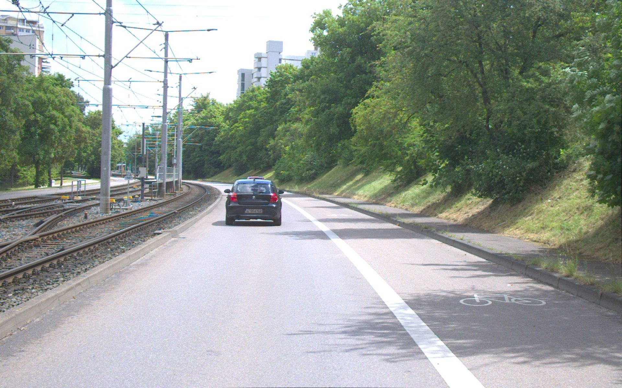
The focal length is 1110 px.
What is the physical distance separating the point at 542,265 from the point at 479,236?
907cm

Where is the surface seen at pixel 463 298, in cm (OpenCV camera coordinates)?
(197, 138, 1412)

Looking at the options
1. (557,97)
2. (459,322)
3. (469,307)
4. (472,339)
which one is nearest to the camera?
(472,339)

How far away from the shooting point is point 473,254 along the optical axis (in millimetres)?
21916

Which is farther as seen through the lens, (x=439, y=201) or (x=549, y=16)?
(x=439, y=201)

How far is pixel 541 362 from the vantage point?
932 centimetres

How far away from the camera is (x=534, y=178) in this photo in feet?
94.4

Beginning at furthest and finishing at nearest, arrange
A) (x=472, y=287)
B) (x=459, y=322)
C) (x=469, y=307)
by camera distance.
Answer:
(x=472, y=287) → (x=469, y=307) → (x=459, y=322)

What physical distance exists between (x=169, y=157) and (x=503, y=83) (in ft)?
147

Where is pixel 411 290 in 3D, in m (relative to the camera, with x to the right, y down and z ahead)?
(1.40, 1.36, 15.22)

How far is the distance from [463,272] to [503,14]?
1355 cm

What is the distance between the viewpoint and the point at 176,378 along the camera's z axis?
860cm

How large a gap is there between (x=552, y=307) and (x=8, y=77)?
5830cm

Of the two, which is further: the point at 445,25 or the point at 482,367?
the point at 445,25

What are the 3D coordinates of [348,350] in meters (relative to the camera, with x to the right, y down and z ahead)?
(0.36, 1.43, 9.95)

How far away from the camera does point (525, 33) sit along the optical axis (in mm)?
31030

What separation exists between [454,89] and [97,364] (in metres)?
25.6

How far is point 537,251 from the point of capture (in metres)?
20.8

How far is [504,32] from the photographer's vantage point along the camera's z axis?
2876cm

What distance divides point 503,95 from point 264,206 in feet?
25.3

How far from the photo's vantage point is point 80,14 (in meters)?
41.5

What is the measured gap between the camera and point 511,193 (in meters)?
30.2

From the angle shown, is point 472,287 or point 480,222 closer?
point 472,287
